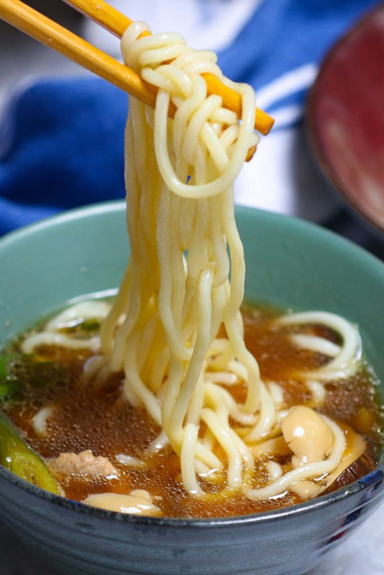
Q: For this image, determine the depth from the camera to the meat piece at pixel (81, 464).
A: 37.0 centimetres
